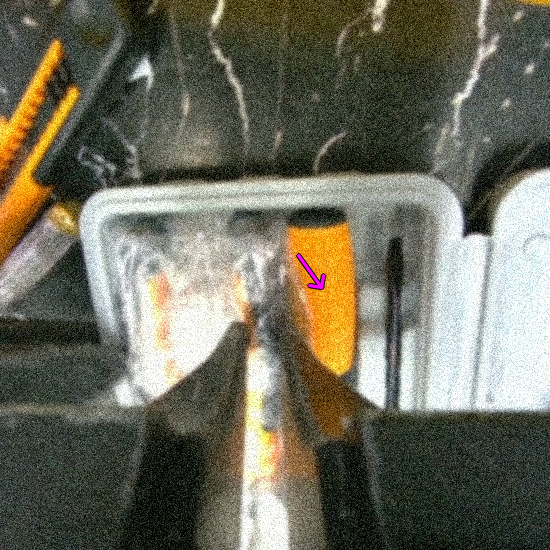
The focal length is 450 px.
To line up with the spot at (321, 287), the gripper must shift right.
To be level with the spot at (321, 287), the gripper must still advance 0.7 cm.
